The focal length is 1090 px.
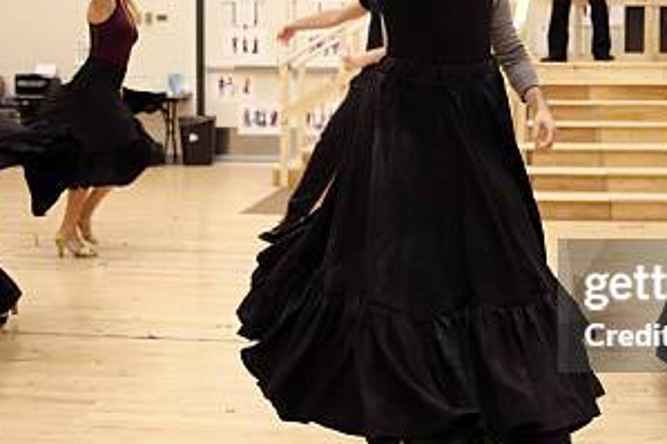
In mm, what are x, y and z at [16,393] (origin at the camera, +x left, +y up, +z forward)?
(960, -520, 3481)

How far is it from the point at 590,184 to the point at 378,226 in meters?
5.48

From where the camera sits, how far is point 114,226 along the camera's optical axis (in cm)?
696

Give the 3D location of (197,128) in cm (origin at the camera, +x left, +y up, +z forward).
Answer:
(134, 93, 1096)

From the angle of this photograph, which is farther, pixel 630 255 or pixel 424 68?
pixel 630 255

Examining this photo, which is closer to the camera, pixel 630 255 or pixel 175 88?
pixel 630 255

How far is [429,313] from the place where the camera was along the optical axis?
201cm

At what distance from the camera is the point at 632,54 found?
33.2 ft

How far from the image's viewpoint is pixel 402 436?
1.93 meters

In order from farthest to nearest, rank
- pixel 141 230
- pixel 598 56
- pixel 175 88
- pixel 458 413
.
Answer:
pixel 175 88
pixel 598 56
pixel 141 230
pixel 458 413

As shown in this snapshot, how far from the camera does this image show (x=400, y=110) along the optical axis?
2.08 metres

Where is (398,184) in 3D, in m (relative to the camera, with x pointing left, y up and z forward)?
(-0.12, 0.07, 2.04)

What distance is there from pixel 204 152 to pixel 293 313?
9078 mm

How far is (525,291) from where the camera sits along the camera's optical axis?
6.74 ft

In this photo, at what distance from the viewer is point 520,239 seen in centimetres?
206

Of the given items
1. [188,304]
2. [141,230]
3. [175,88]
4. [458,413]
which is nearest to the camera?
[458,413]

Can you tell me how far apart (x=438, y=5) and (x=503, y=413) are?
30.0 inches

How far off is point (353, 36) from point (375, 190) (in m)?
7.24

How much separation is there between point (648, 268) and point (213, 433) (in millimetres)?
2552

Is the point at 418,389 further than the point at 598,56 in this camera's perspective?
No

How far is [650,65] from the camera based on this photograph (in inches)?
338

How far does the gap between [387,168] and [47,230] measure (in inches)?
202

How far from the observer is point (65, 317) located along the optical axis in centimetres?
450
